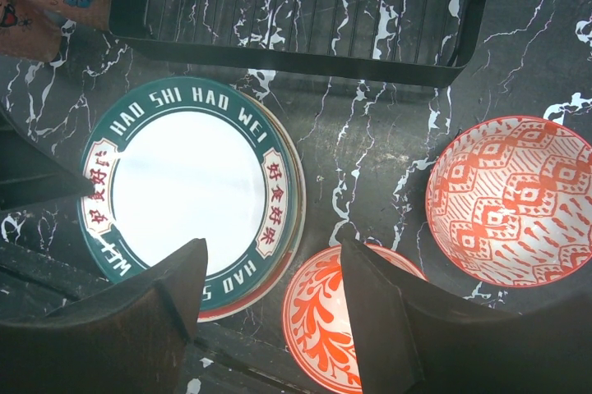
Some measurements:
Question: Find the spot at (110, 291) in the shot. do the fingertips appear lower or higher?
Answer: higher

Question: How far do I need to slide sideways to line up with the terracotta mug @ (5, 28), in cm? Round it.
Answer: left: 23 cm

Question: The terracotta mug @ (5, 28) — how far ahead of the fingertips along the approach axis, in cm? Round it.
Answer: approx. 23 cm

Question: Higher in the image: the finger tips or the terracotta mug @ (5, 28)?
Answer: the terracotta mug @ (5, 28)

